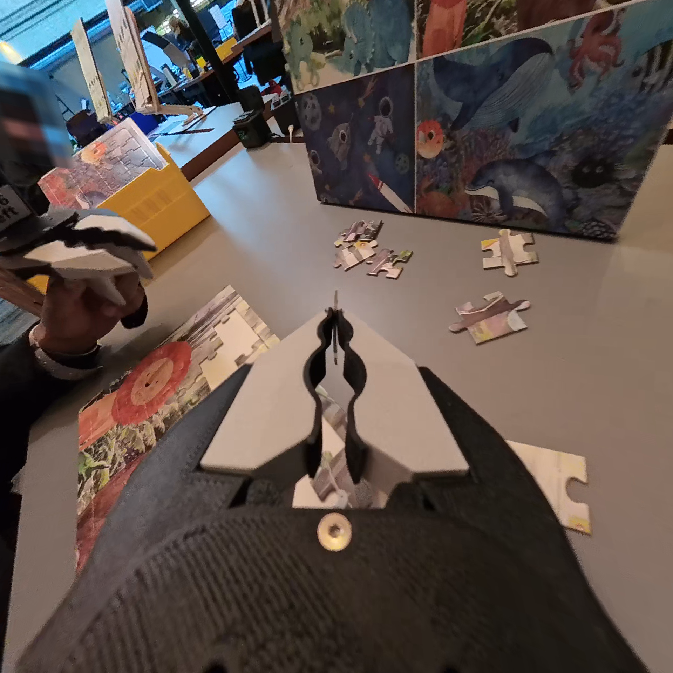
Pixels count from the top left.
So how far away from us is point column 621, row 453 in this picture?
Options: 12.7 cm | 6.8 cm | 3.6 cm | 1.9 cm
12.7 cm
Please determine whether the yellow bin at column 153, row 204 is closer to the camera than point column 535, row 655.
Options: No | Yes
No
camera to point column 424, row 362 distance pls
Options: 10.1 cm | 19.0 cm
19.0 cm
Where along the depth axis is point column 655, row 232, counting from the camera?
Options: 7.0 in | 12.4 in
7.0 in
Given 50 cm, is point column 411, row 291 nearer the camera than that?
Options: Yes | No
Yes
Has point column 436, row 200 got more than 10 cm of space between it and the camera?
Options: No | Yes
Yes
